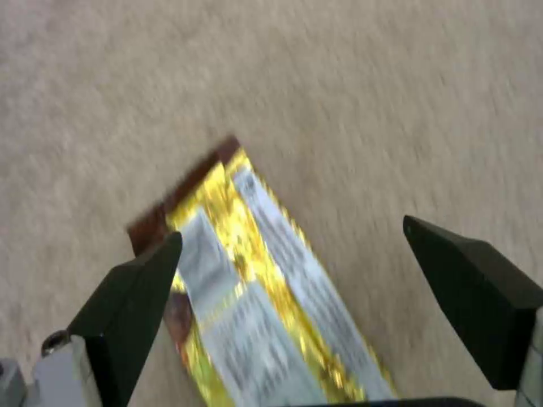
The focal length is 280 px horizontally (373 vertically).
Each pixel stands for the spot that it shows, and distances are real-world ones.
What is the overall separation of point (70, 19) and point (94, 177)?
0.111 m

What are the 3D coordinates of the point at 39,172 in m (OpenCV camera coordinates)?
(-0.132, -0.012, 0.157)

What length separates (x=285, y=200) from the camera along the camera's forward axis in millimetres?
149

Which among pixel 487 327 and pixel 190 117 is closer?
pixel 487 327

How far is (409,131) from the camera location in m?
0.165

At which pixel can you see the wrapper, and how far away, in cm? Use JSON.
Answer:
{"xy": [261, 294], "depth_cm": 12.8}

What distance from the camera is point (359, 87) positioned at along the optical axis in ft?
0.579

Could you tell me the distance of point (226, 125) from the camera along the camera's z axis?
6.57 inches

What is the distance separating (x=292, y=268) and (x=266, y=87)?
91 mm

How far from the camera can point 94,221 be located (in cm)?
14.6

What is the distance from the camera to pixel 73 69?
184 mm

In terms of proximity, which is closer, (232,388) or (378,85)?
(232,388)

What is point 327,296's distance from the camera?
0.426 feet

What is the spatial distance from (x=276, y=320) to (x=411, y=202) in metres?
0.086

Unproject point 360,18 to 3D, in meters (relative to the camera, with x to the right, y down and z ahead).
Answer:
(0.064, -0.098, 0.199)

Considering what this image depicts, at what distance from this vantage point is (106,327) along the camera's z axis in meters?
0.071

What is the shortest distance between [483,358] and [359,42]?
16.0 centimetres

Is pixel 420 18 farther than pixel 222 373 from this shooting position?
Yes
